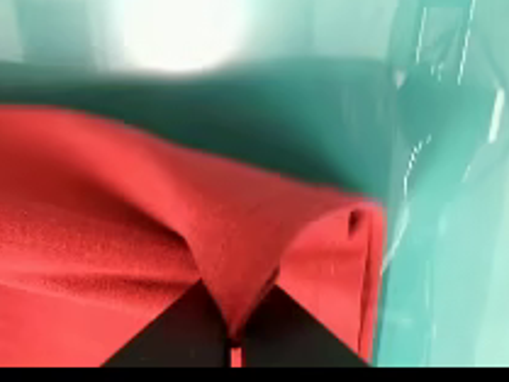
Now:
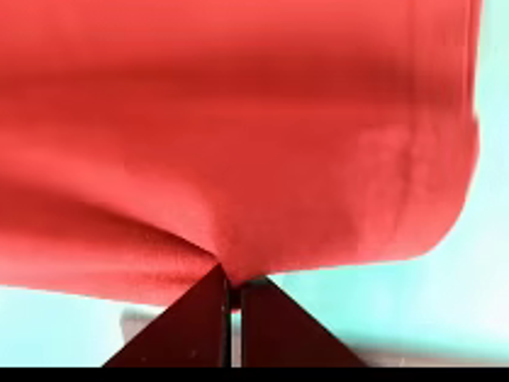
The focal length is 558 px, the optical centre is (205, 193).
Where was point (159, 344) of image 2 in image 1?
on the gripper
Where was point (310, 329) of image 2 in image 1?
on the gripper
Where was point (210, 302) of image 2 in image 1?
on the gripper
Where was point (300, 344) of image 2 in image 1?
on the gripper
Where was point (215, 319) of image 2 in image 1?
on the gripper
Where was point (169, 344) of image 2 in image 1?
on the gripper
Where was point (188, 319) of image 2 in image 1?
on the gripper
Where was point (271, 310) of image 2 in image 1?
on the gripper
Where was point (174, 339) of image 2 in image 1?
on the gripper
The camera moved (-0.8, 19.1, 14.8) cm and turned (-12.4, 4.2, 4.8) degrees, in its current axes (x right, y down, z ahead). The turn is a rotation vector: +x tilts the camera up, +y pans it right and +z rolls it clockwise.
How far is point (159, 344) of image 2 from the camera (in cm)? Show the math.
Match in image 1: it moves with the camera, so can't triangulate
Estimated depth: about 11.2 cm
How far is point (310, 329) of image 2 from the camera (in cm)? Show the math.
Match in image 1: it moves with the camera, so can't triangulate
Estimated depth: about 12.1 cm
